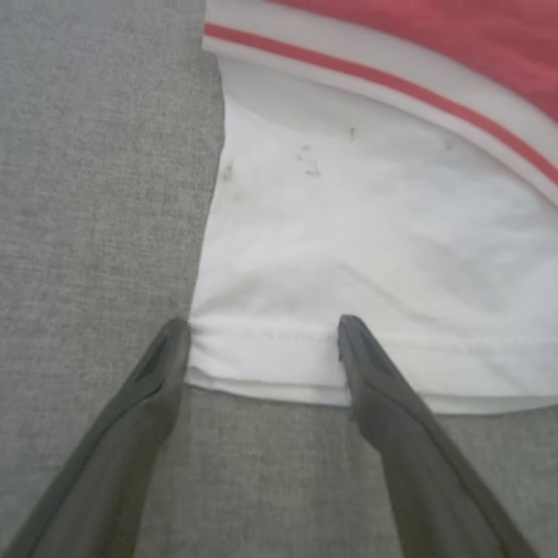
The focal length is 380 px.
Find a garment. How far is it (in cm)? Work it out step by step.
Location: (432, 218)
Edge pixels: (456, 411), (480, 74)
Apparent size = √((480 - 456)² + (411 - 74)²) = 338 px
Actual size ≈ 10.0 cm
Distance = focal length · actual size / apparent size = 380 · 10.0 / 338 = 11.2 cm
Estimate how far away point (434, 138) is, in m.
0.123
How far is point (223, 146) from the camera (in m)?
0.116
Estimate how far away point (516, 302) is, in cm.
11.5
